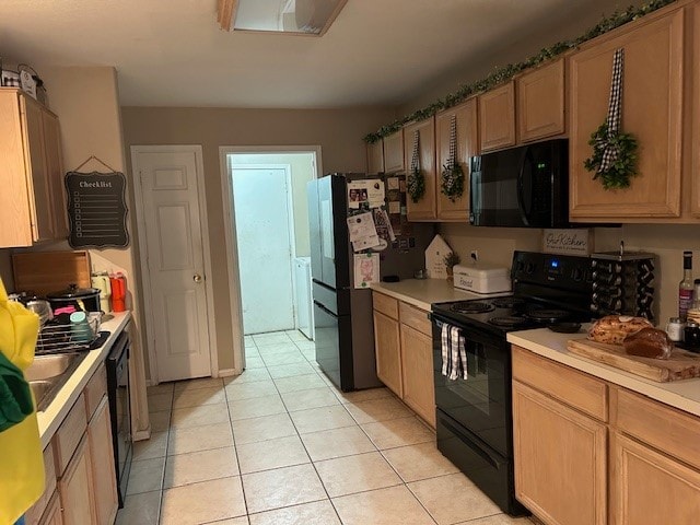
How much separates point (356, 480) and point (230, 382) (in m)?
2.02

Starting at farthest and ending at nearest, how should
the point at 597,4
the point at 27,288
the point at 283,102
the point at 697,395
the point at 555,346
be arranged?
the point at 283,102, the point at 27,288, the point at 597,4, the point at 555,346, the point at 697,395

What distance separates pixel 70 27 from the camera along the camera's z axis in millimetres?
2508

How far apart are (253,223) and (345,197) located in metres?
2.62

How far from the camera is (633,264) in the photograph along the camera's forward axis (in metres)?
2.23

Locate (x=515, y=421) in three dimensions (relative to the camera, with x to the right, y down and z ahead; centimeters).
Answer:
(72, 69, 230)

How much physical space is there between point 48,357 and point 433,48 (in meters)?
2.59

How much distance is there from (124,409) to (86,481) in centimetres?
78

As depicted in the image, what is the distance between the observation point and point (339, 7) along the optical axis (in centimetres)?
217

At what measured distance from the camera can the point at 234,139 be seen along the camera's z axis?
4484 millimetres

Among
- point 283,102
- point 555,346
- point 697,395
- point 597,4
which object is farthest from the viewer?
point 283,102

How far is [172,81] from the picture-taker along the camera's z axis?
3.52 metres

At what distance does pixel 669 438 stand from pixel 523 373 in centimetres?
70

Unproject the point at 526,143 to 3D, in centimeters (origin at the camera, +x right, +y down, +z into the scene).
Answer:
(86, -58, 256)

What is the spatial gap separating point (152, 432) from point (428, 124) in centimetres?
278

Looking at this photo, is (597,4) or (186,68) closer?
(597,4)

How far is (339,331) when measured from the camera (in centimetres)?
401

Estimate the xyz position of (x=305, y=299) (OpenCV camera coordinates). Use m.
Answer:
(-0.50, 0.41, 5.97)

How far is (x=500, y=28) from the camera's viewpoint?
283 centimetres

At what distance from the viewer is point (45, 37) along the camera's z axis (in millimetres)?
2621

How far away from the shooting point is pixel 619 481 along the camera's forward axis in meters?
1.76

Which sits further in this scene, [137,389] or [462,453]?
[137,389]

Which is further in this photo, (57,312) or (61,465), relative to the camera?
(57,312)
